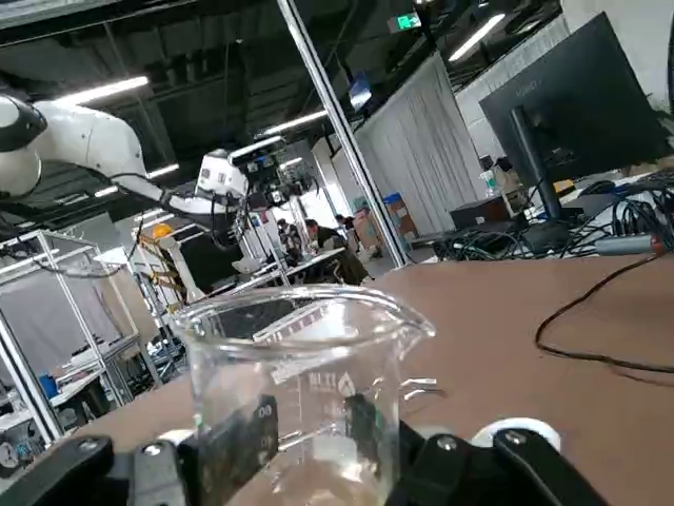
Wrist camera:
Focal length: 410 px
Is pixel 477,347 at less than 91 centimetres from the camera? Yes
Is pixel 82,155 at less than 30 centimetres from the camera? No
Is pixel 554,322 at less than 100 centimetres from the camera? Yes
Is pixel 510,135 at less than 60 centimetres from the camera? No
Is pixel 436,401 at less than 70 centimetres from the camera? Yes
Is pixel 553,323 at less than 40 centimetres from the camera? No
